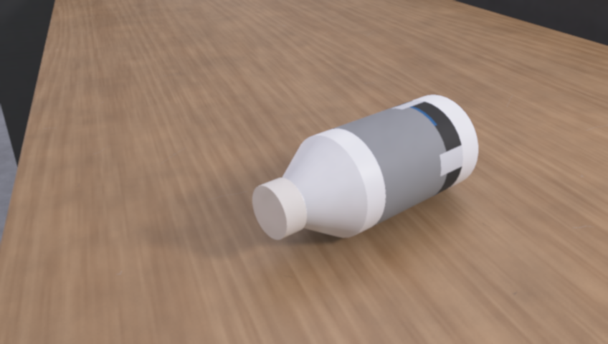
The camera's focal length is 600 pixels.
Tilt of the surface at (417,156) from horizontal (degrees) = 63
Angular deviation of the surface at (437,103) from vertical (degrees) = 80
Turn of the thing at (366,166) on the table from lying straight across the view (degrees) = 40
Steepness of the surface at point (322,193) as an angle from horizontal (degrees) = 65
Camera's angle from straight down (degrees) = 64
